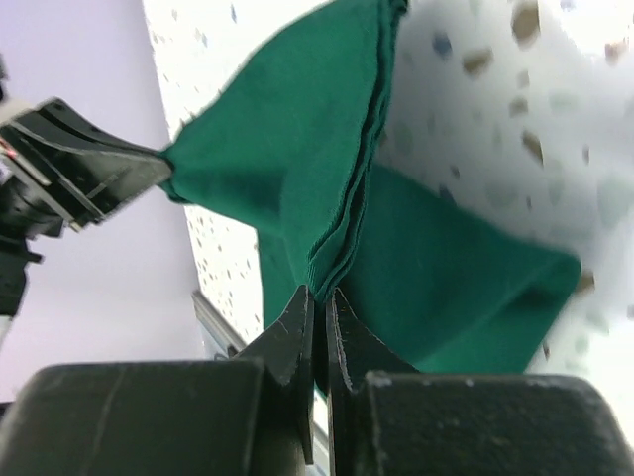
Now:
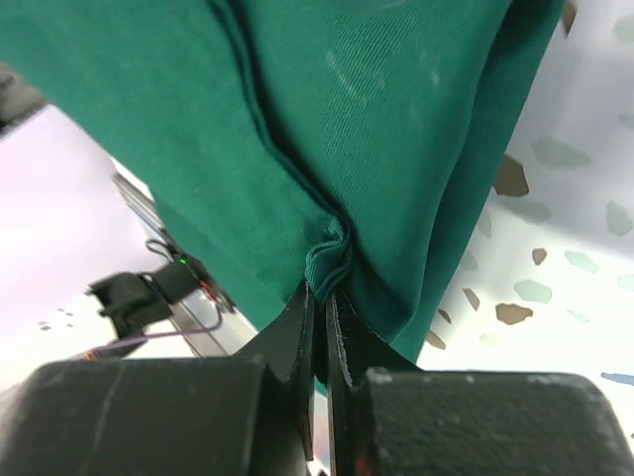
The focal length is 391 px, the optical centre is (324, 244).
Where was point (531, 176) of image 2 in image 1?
hidden
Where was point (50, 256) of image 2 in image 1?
[125, 352]
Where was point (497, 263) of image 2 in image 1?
hidden
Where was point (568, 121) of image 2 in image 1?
hidden
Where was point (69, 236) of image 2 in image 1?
[145, 337]
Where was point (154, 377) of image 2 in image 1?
on the gripper
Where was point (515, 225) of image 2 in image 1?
hidden
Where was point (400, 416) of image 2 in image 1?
on the gripper
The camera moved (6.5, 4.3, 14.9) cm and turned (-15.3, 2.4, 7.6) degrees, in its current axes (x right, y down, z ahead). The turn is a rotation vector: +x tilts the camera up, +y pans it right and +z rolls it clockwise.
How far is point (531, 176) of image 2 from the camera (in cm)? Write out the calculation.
In image 1: hidden, so can't triangulate
Depth by eye ~ 13.2 cm
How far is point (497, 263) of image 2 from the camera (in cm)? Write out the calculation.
In image 1: hidden, so can't triangulate
Depth by eye ~ 16.6 cm
